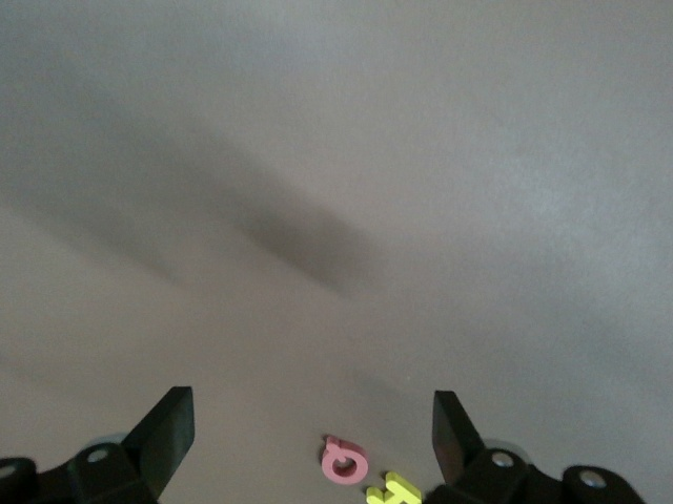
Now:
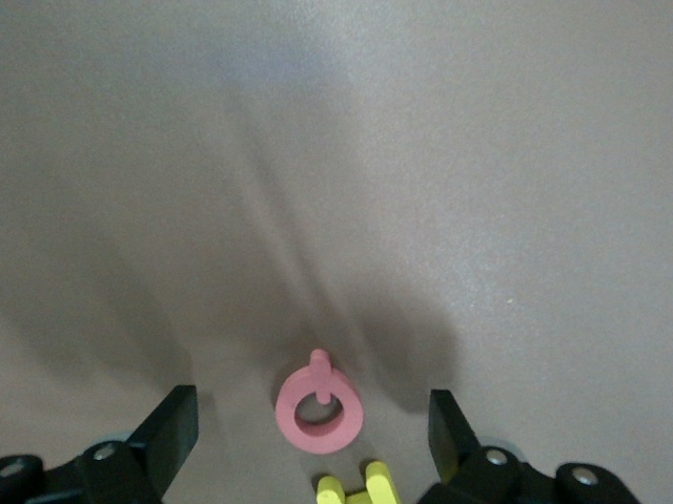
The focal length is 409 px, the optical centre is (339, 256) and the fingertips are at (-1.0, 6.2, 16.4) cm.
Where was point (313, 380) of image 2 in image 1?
[333, 453]
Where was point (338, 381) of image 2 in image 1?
[346, 450]
